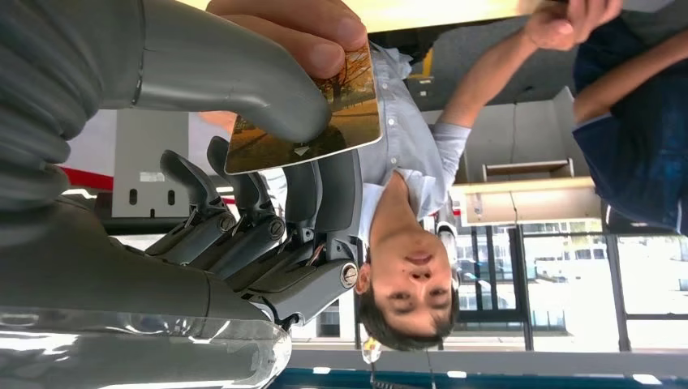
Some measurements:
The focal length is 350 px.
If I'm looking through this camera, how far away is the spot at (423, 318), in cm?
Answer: 54.9 centimetres
